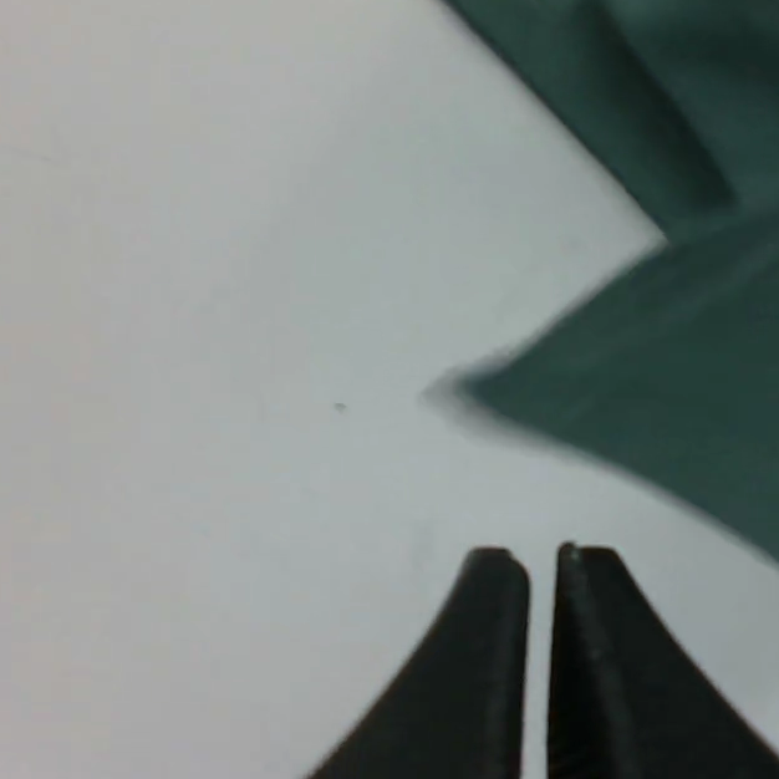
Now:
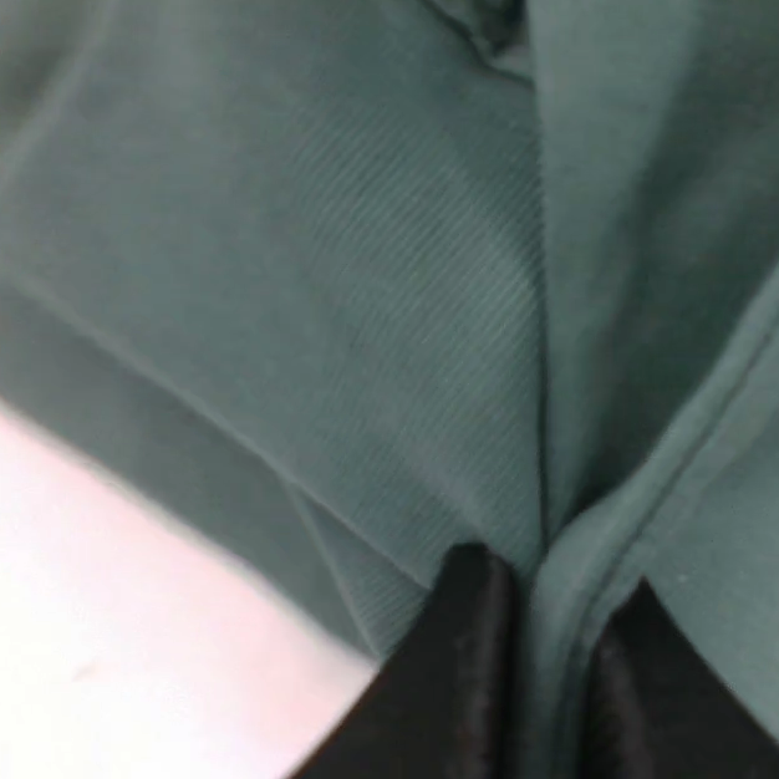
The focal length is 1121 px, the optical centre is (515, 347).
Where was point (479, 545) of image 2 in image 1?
on the gripper
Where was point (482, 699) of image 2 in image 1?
on the gripper
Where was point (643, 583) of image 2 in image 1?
on the gripper
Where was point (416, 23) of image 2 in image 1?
out of view
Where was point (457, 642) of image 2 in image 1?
on the gripper
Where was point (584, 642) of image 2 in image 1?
on the gripper
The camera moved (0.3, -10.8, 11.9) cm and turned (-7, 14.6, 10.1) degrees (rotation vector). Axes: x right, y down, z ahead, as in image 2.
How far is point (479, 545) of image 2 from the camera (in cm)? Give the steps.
Same point in image 1: it moves with the camera, so can't triangulate
Estimated depth ~ 11.7 cm
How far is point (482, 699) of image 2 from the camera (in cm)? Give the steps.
Same point in image 1: it moves with the camera, so can't triangulate
Estimated depth ~ 8.6 cm
